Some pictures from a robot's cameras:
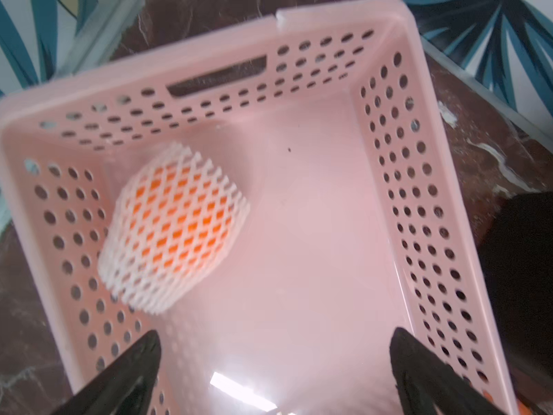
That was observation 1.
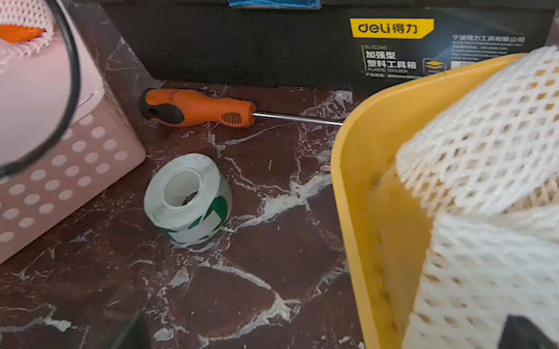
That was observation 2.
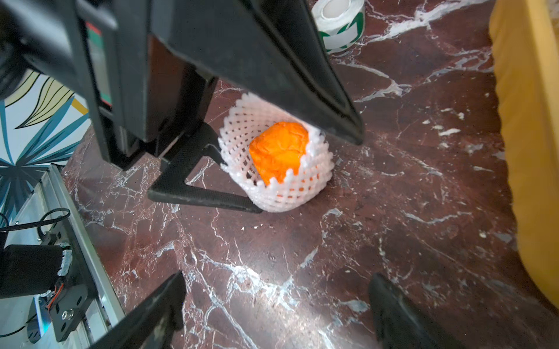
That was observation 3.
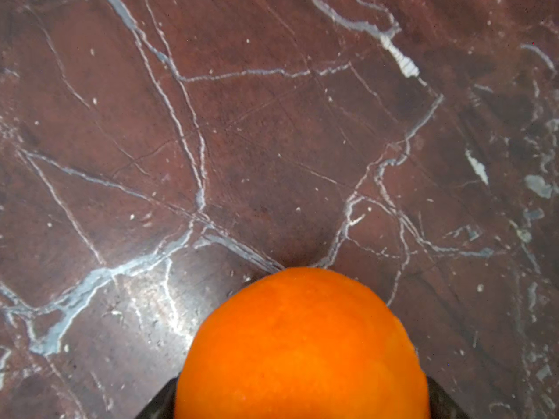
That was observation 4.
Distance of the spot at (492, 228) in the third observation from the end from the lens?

17.3 cm or so.

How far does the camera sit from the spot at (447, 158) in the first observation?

Looks like 14.6 cm.

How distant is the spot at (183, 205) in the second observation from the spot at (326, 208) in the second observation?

Around 9.7 cm, point to point.

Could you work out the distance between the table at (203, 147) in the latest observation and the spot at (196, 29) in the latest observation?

Approximately 4.5 cm.

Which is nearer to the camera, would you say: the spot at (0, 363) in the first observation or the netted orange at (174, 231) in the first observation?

I'd say the netted orange at (174, 231) in the first observation.

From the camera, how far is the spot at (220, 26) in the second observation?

Looks like 30.6 cm.

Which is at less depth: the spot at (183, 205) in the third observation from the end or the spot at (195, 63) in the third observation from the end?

Closer: the spot at (183, 205) in the third observation from the end

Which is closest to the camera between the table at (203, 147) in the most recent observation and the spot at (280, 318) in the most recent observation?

It looks like the spot at (280, 318) in the most recent observation is nearer.

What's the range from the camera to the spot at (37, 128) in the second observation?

Roughly 41.3 cm from the viewpoint.

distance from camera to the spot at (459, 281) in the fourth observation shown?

Somewhere near 11.9 cm.

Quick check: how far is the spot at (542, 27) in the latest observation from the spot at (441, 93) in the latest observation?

They're about 5.2 cm apart.

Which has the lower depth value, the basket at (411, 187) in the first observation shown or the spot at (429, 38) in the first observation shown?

Should be the basket at (411, 187) in the first observation shown.

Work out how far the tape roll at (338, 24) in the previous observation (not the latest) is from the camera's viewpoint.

It's 19.0 cm away.

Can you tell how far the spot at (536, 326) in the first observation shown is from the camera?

Close to 16.2 cm.

